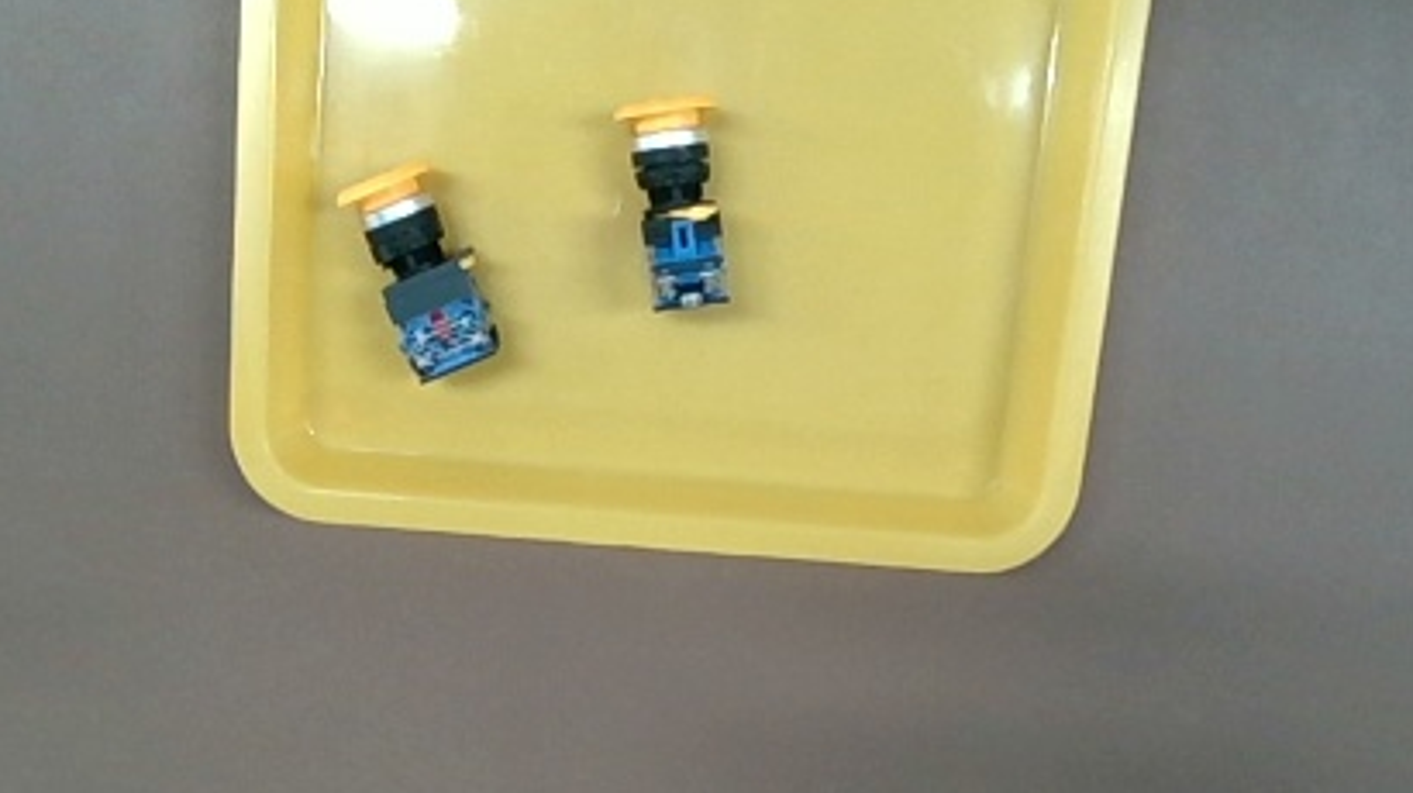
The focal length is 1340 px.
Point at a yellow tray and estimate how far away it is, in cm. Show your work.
Position in the image: (911, 25)
Opposite edges: (239, 155), (1115, 226)
Span in the image = sqrt((1115 - 239)^2 + (226 - 155)^2) = 879 px
Real span ≈ 33.4 cm
Depth = focal length * real span / span in the image = 1340 * 33.4 / 879 = 50.9 cm
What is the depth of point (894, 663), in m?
0.56
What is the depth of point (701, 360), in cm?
54.0
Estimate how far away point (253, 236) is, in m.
0.51
